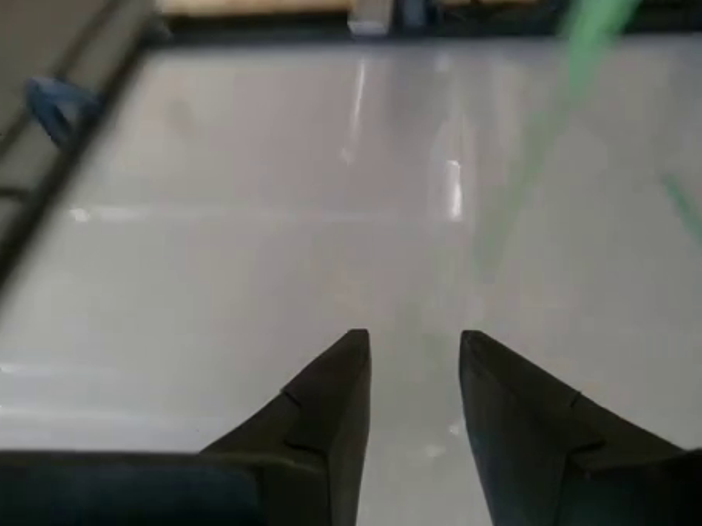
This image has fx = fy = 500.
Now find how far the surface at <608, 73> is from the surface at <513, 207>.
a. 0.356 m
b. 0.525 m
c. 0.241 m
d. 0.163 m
c. 0.241 m
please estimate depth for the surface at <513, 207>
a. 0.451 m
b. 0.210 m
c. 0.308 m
a. 0.451 m
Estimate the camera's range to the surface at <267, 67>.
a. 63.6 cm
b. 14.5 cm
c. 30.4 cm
a. 63.6 cm
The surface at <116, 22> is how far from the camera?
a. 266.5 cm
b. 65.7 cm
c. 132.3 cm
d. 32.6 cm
a. 266.5 cm
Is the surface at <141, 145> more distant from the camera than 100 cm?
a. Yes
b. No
b. No
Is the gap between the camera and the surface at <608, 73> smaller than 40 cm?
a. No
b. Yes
a. No
